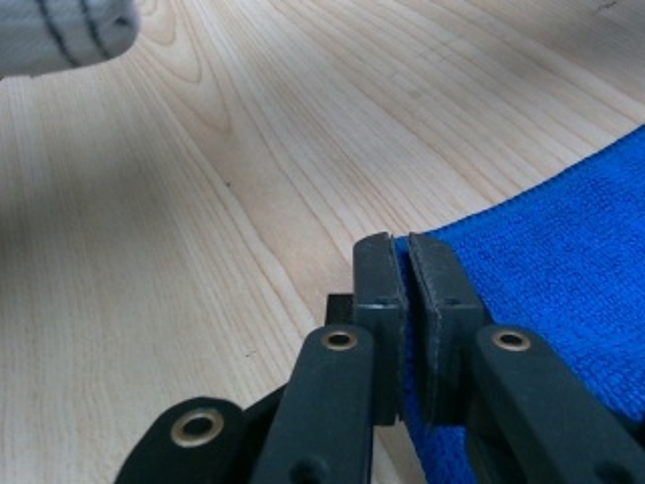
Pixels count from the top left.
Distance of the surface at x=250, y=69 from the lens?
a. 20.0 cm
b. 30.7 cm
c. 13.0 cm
a
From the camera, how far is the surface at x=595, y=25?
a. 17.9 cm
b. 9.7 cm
a
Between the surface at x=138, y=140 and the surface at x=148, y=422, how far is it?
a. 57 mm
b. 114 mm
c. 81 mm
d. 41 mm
b
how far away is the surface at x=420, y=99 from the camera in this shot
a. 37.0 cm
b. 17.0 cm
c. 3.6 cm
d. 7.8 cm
b
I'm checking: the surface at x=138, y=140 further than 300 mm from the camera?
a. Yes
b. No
b
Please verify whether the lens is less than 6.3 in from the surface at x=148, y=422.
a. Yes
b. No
a
